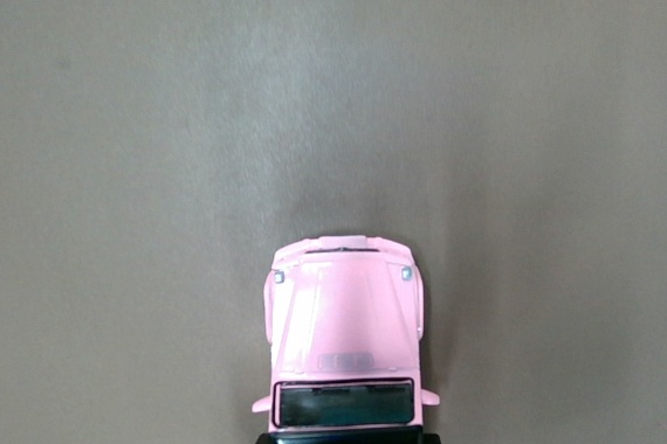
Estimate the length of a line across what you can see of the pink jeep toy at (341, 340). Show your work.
True span ≈ 6.1 cm
Edges: (337, 236), (346, 426)
Span in pixels = √((346 − 337)² + (426 − 236)²) = 190 px
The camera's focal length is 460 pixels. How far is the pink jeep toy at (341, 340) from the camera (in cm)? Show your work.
Distance from the camera = focal length × true span / span in pixels = 460 × 6.1 / 190 = 14.8 cm
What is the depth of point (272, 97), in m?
0.153
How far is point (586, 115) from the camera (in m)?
0.153
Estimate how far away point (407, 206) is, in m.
0.159
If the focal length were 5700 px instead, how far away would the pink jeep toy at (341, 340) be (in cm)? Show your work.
Distance from the camera = focal length × true span / span in pixels = 5700 × 6.1 / 190 = 183.0 cm
